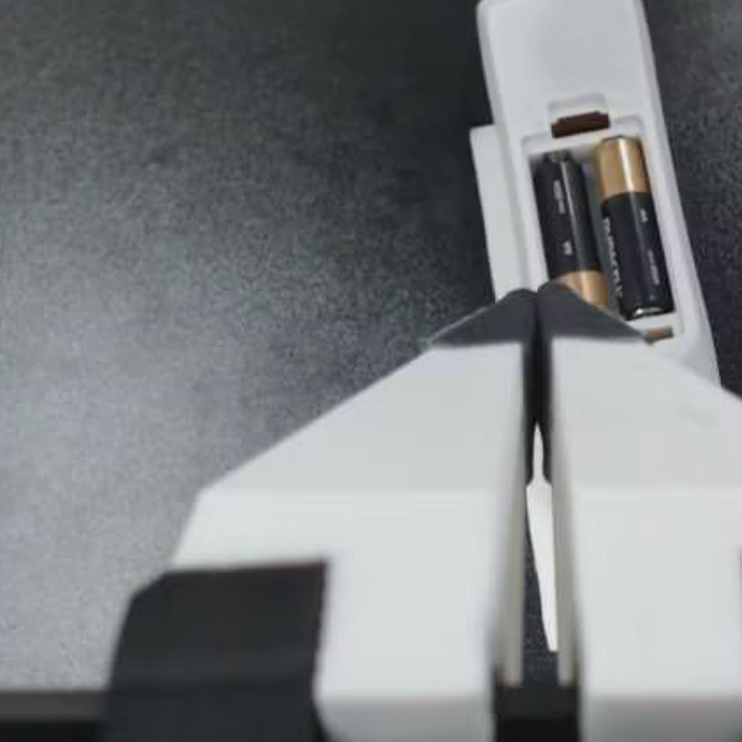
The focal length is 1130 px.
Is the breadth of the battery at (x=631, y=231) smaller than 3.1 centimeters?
Yep.

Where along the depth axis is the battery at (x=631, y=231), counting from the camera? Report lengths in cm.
Roughly 28.6 centimeters.

